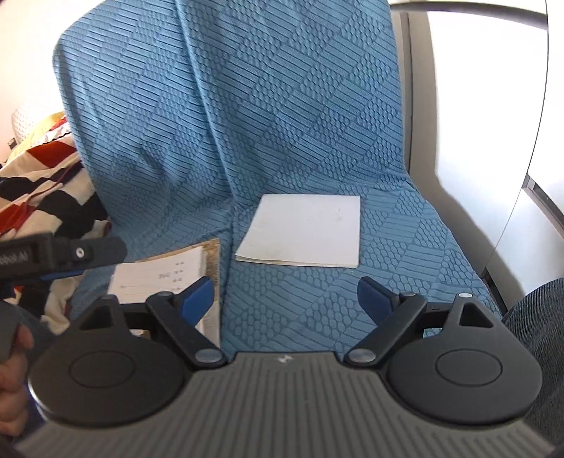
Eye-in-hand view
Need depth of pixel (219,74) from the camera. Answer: 34.3 centimetres
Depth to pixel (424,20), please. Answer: 31.4 centimetres
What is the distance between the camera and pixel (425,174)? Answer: 54.7 centimetres
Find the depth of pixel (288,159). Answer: 42.8 centimetres
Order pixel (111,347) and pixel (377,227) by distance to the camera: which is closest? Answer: Pixel (111,347)
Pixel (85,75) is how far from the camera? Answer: 34.4 centimetres
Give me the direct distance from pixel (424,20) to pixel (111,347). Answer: 55.7 centimetres
